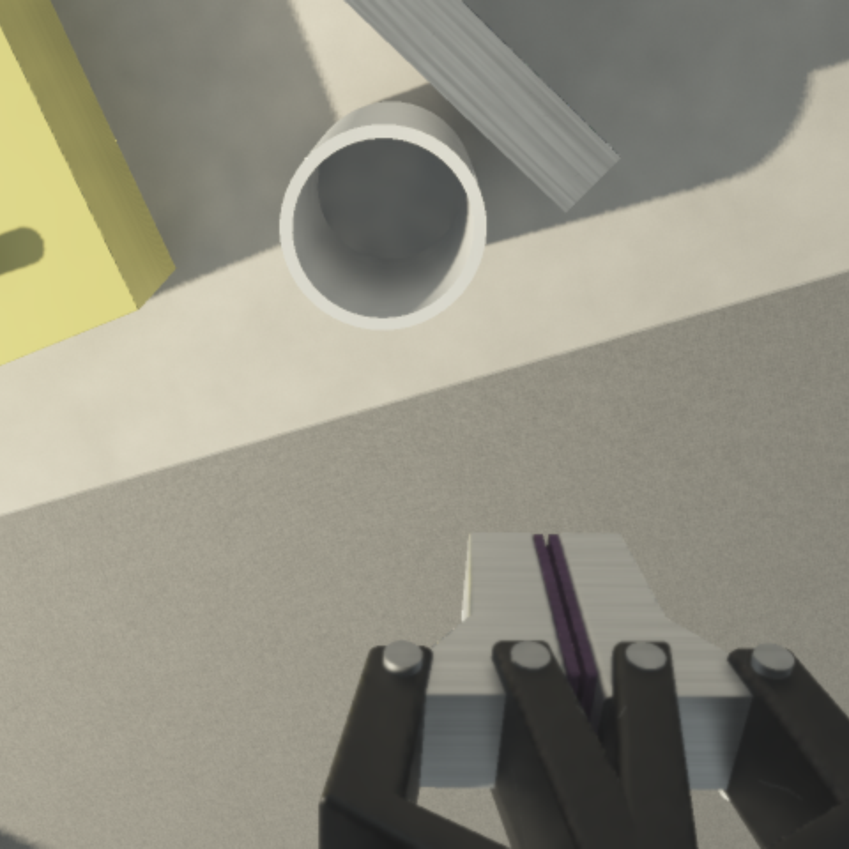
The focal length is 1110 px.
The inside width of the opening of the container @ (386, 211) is 6.8 centimeters.
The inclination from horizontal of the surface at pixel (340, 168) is 0°.
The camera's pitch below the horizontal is 69°.
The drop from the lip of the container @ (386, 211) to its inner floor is 9.7 centimeters.
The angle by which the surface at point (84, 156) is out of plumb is 0°.
